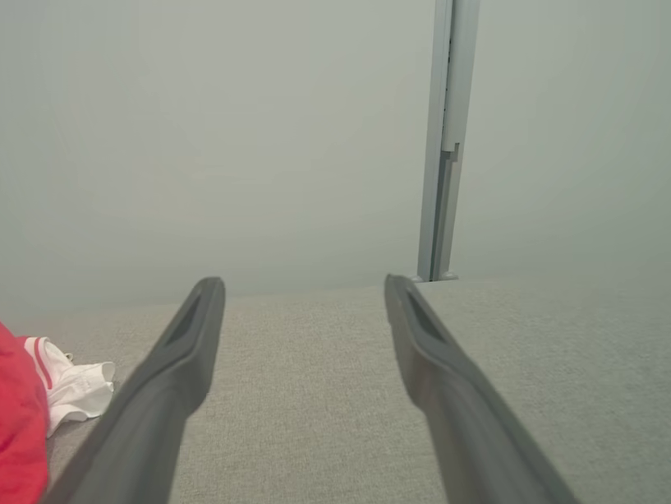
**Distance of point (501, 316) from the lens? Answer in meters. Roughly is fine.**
0.42 meters from the camera.

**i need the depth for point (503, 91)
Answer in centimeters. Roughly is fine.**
Roughly 73 centimeters.

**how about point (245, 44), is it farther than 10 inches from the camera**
yes

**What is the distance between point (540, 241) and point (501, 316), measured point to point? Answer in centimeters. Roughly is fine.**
Looks like 51 centimeters.

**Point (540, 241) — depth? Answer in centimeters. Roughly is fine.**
Somewhere near 86 centimeters.

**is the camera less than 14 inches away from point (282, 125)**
no

